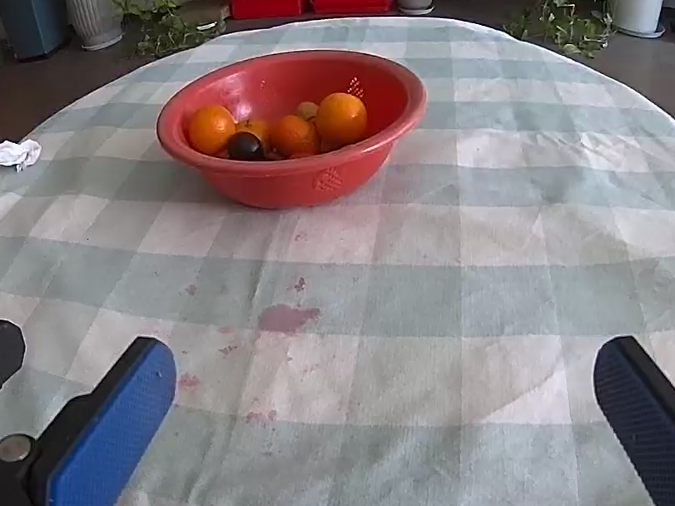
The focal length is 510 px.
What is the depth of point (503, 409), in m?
0.220
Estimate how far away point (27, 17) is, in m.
1.995
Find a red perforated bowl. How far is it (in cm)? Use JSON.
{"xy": [267, 88], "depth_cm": 43.6}
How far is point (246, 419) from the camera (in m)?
0.223
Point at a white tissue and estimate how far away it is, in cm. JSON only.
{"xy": [17, 156], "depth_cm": 39.9}
